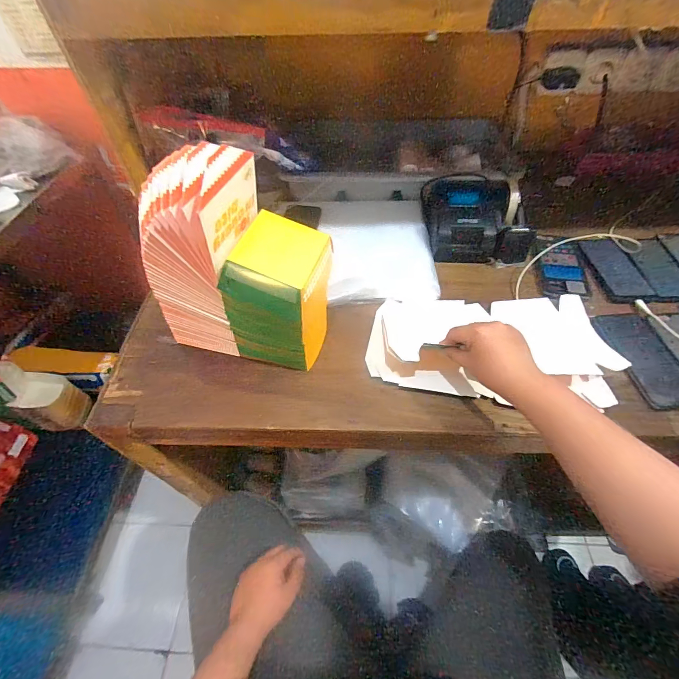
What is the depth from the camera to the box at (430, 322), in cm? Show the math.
Edges: (366, 350), (631, 364)
Physical size across the view: about 40.0 cm
Apparent size = sqrt((631 - 366)^2 + (364 - 350)^2) = 265 px
Focal length: about 350 px
Depth = focal length * physical size / apparent size = 350 * 40.0 / 265 = 52.8 cm
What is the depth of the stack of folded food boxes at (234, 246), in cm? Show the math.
Edges: (235, 147), (235, 356)
Physical size across the view: about 26.9 cm
Apparent size = 356 - 147 = 209 px
Depth = focal length * physical size / apparent size = 350 * 26.9 / 209 = 45.0 cm
